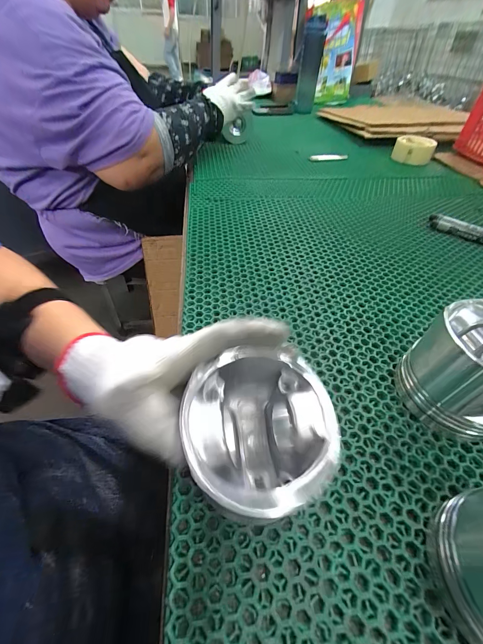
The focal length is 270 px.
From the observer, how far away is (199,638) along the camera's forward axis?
0.524 ft

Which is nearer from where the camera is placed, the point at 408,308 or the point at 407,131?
the point at 408,308

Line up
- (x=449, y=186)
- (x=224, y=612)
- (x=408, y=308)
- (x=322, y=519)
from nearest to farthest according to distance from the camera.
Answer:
(x=224, y=612), (x=322, y=519), (x=408, y=308), (x=449, y=186)

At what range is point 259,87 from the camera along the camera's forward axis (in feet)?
4.01

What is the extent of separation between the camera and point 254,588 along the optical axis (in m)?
0.17

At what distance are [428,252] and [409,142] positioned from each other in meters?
0.47

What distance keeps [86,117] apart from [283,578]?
0.71 meters

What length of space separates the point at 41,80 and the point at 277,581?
749 mm

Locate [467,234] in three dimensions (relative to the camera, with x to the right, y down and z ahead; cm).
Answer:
(38.0, -14.8, 45.6)

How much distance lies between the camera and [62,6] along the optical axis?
45.1cm

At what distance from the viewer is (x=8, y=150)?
55.2 centimetres

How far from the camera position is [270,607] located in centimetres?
16.8

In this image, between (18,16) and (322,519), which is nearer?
(322,519)

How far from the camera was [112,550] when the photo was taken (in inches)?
12.33

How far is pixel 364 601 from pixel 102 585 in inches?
10.22

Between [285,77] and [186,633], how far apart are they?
1.66m

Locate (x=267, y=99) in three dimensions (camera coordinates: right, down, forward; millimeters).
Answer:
(125, -1053, 1283)

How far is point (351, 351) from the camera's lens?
0.982ft

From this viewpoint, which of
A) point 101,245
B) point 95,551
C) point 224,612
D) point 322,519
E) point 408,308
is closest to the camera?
point 224,612

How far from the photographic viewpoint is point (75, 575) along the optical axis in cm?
25.2

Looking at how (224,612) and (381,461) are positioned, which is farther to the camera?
(381,461)

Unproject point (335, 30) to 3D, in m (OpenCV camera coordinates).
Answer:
(0.380, -1.172, 1.088)

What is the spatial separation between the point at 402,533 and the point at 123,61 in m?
0.82
